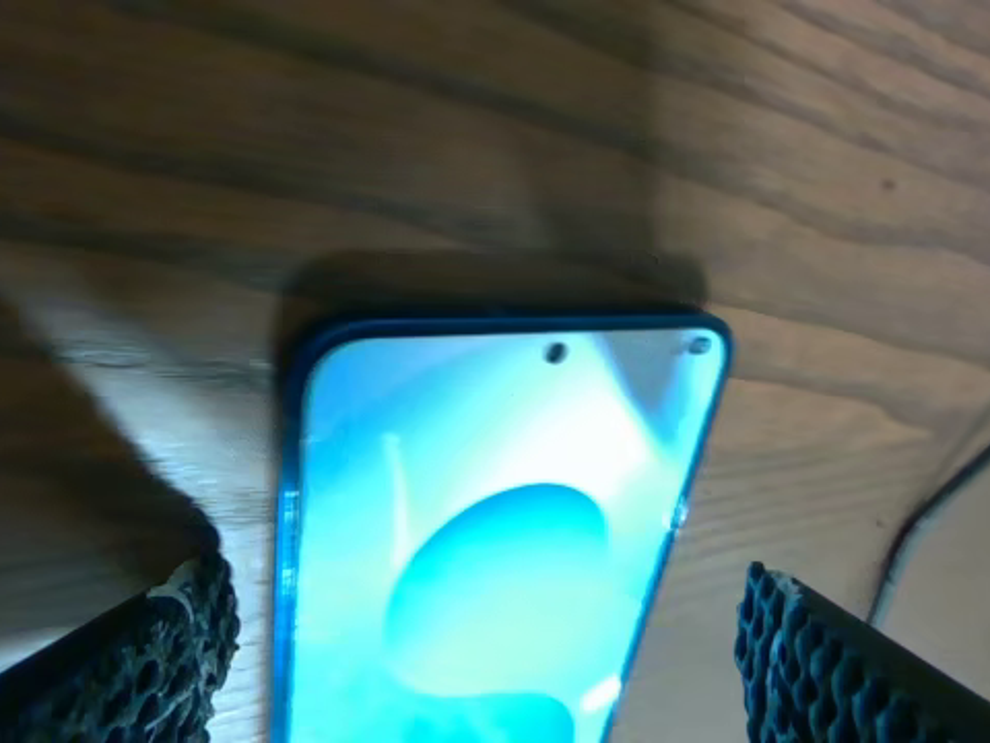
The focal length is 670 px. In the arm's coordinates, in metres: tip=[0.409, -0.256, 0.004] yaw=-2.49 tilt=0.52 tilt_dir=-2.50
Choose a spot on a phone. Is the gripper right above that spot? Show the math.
Phone: at (496, 436)
Going straight down, the gripper lands at: (447, 564)
Offset right in the image ≈ 0.008 m
Offset up in the image ≈ 0.020 m
Image right, in the arm's axes = (cos(yaw), sin(yaw)) = (cos(-2.49), sin(-2.49)) = (-0.795, -0.606)
Image up, in the arm's axes = (-sin(yaw), cos(yaw)) = (0.606, -0.795)
Move = offset right × image right + offset up × image up = 0.008 × (-0.795, -0.606) + 0.020 × (0.606, -0.795) = (0.006, -0.021) m
Target = tip + move = (0.409, -0.256) + (0.006, -0.021) = (0.415, -0.277) m
Distance to move = √(0.006² + (-0.021)²) = 0.022 m
Lined up (within 0.02 m)? 0.022 ≥ 0.02, so no
